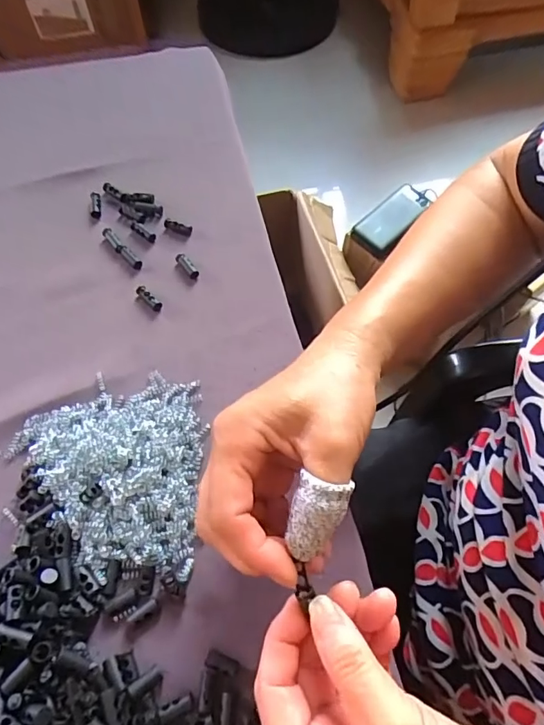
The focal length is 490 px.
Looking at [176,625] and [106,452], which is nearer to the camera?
[176,625]

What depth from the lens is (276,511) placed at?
27.0cm

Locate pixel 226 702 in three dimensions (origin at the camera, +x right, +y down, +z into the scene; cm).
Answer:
(-2.4, 18.0, 25.9)

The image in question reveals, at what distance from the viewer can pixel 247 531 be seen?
0.727 feet

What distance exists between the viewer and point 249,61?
4.580 ft

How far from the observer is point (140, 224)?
0.42m

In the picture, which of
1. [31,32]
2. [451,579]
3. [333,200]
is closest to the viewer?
[451,579]

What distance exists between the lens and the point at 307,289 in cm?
94.2

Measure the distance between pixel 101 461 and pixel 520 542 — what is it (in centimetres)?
25.1

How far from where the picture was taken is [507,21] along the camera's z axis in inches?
52.15

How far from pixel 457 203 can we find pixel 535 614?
0.25m

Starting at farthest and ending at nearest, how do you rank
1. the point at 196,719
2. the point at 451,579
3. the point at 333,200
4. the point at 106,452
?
the point at 333,200 → the point at 451,579 → the point at 106,452 → the point at 196,719

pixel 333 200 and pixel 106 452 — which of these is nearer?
pixel 106 452

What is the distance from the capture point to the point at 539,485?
0.24m

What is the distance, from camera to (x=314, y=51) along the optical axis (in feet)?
4.93

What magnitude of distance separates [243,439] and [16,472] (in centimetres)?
18.8

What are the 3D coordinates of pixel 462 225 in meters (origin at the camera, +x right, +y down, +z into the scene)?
(0.125, -0.091, 0.322)

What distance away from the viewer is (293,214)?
0.87 m

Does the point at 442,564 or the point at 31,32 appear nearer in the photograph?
the point at 442,564

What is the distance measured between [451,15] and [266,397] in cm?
144.3

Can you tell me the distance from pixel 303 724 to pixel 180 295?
0.961 ft

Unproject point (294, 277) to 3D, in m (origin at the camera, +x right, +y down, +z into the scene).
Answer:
(0.042, -0.160, 0.926)

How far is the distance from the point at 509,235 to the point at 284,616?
0.28m
